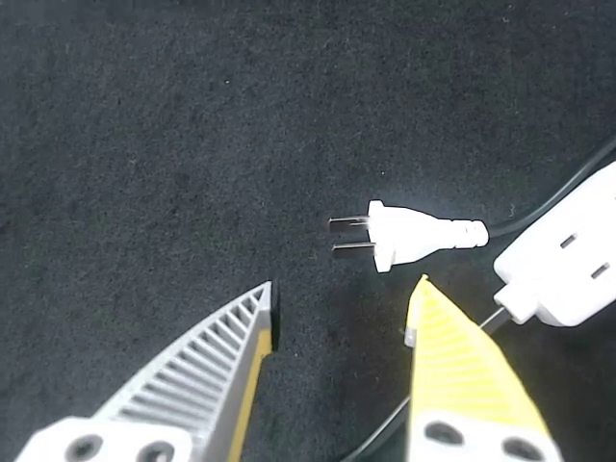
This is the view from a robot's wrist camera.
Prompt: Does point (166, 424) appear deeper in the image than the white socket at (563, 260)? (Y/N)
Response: N

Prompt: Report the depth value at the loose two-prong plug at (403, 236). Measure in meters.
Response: ~0.145 m

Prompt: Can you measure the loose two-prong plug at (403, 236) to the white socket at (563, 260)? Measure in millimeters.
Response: ~46 mm

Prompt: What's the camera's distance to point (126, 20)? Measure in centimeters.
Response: ~19.6 cm

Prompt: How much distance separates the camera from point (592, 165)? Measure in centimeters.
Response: ~15.3 cm

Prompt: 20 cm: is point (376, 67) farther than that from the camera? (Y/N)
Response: N

